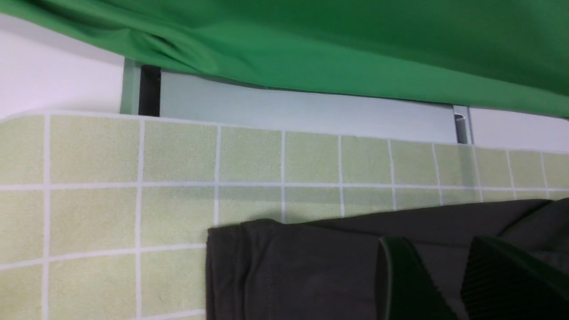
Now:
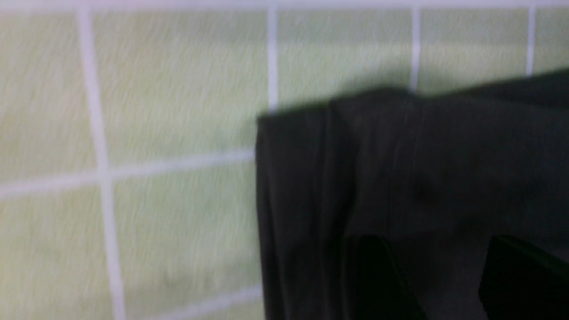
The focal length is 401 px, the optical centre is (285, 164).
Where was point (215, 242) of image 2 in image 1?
[181, 287]
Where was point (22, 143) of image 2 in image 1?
[107, 236]
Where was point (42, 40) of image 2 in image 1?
[122, 195]
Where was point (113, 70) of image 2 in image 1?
[148, 208]
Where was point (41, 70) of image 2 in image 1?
[120, 207]
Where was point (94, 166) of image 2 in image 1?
[133, 247]
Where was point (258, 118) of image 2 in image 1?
[208, 229]
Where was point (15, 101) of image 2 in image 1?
[108, 219]
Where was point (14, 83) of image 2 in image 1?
[109, 212]
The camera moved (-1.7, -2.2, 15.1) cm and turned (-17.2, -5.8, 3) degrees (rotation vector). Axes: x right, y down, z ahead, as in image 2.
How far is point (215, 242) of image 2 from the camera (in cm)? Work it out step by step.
Match in image 1: (181, 287)
Lens distortion: small
Corrected for the turn = (181, 287) rotated by (17.2, 5.8, -3) degrees = (230, 166)
Parallax in y = 166 - 242 = -76 px
Pixels from centre = 166 - 164 = 2 px
Depth = (focal length · move down - pixels from centre · move ahead) / parallax = (401 · (-2.2) - 2 · 15.1) / (-76) = (-882.2 - 30.2) / (-76) = -912.4 / (-76) = 12.0 cm
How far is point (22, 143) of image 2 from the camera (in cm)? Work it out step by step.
Match in image 1: (107, 236)
Lens distortion: small
Corrected for the turn = (107, 236) rotated by (17.2, 5.8, -3) degrees = (156, 122)
Parallax in x = 156 - 22 = 134 px
Pixels from centre = 156 - 285 = -129 px
Depth = (focal length · move right - pixels from centre · move ahead) / parallax = (401 · (-1.7) - (-129) · 15.1) / 134 = (-681.7 - (-1947.9)) / 134 = 1266.2 / 134 = 9.4 cm
